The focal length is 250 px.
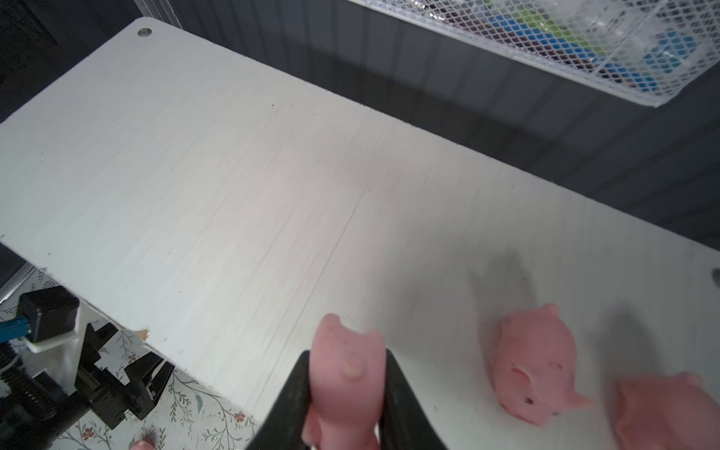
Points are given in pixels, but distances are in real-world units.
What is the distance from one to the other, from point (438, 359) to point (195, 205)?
170 millimetres

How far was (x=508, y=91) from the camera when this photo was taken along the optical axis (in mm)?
375

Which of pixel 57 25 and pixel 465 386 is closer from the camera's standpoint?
pixel 465 386

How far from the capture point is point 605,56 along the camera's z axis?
0.207 m

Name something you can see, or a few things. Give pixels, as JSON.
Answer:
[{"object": "pig", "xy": [347, 351]}]

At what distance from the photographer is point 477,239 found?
160mm

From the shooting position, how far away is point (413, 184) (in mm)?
174

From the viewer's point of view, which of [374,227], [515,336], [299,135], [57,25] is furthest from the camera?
[57,25]

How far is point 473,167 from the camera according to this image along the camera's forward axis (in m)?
0.180

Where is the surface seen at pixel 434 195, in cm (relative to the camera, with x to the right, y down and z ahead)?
(5.9, -1.5, 17.1)

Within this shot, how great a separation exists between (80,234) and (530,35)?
373 millimetres

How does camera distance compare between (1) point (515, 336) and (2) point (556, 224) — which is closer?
(1) point (515, 336)

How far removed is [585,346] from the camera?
137 mm

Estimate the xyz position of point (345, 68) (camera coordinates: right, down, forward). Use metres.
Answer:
(-0.004, -0.267, 0.479)

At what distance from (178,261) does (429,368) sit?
0.153 metres

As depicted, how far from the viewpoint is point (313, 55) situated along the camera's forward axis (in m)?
0.490

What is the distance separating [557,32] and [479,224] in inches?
7.83

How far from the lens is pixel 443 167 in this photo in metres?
0.180
